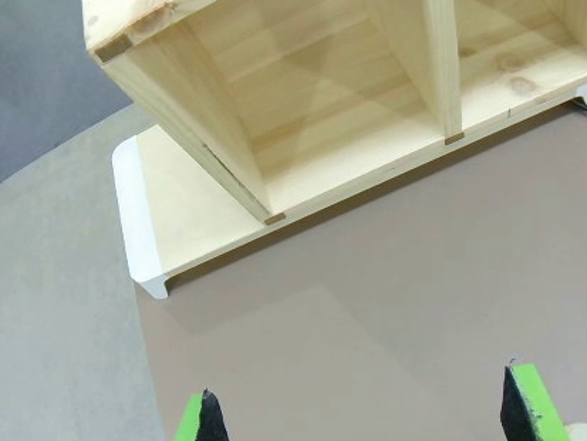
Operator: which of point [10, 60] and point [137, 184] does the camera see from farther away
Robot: point [10, 60]
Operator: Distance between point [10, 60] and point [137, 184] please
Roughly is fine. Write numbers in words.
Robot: two hundred twenty-four centimetres
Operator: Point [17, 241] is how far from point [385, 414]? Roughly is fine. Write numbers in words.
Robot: one hundred seventy-seven centimetres
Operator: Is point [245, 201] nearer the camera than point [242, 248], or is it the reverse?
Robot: point [245, 201]
